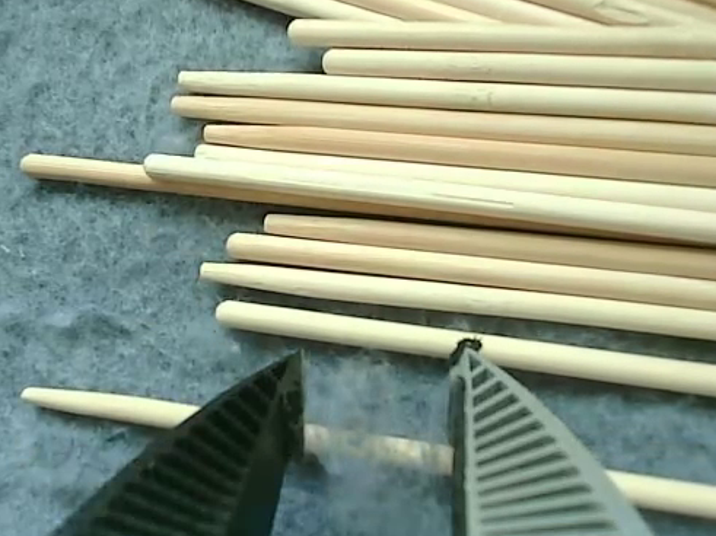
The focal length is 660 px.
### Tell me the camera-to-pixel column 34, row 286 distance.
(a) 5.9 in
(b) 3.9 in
(a)

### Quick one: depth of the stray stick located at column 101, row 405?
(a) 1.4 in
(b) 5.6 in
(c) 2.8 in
(b)

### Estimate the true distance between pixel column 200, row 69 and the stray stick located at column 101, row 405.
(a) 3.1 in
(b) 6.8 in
(a)

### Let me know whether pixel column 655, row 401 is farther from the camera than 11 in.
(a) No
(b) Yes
(a)

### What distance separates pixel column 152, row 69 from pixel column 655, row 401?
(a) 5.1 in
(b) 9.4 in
(a)

